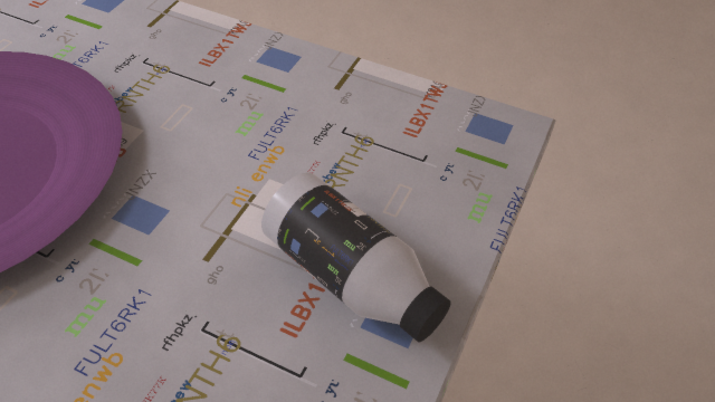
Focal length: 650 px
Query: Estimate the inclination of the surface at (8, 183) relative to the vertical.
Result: 90°.
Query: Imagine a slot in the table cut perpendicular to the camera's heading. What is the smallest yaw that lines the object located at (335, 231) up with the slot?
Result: 44°.
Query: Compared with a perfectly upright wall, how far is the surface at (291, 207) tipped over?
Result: 62°.
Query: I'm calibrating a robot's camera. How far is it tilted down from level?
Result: 51°.
